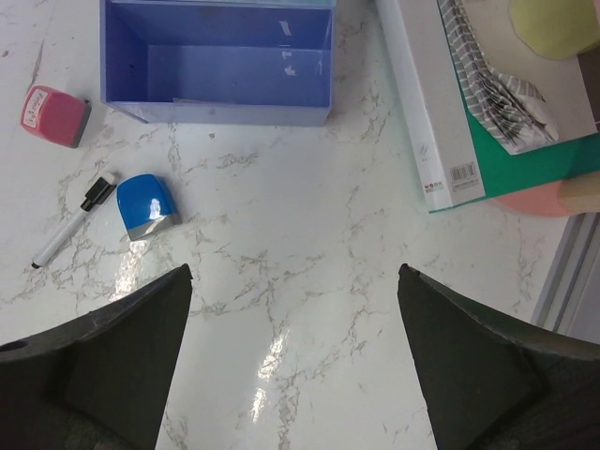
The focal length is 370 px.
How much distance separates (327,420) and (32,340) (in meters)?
0.324

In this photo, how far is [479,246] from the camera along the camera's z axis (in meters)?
0.344

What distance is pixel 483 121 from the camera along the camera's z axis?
0.985 ft

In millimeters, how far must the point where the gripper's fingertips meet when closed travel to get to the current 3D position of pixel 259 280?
198

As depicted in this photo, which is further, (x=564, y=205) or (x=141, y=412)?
(x=564, y=205)

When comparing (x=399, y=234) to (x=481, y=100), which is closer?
(x=481, y=100)

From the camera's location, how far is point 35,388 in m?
0.061

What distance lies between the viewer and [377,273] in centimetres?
34.3

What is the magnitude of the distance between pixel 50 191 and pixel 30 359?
1.098 feet

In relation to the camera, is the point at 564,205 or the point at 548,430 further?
the point at 564,205

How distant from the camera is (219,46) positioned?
1.082 feet

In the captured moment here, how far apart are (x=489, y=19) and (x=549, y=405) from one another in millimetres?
321

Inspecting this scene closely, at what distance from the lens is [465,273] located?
344mm

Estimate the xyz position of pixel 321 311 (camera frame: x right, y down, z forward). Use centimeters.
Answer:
(2.1, 8.0, 34.3)

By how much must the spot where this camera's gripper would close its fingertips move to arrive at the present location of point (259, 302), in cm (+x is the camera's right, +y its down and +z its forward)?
(-3.5, 5.0, 19.3)

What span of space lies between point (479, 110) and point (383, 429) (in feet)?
0.990

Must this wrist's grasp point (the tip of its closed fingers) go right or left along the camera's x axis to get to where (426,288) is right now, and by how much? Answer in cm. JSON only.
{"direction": "right", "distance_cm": 4.3}

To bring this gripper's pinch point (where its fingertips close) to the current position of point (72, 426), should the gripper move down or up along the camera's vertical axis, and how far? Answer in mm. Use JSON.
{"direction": "down", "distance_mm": 19}

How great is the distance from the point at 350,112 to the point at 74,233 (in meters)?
0.279

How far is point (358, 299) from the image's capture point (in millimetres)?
344

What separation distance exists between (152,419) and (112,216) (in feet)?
0.885

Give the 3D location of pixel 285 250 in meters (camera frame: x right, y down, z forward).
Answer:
(-0.012, 0.023, 0.341)

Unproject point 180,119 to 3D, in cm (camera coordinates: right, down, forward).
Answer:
(-10.2, -9.2, 31.4)

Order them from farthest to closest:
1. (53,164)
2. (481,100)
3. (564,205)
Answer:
(53,164)
(564,205)
(481,100)

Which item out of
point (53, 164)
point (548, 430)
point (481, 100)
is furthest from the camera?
point (53, 164)

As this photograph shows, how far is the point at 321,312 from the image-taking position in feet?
1.127

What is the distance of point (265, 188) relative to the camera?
0.339 metres
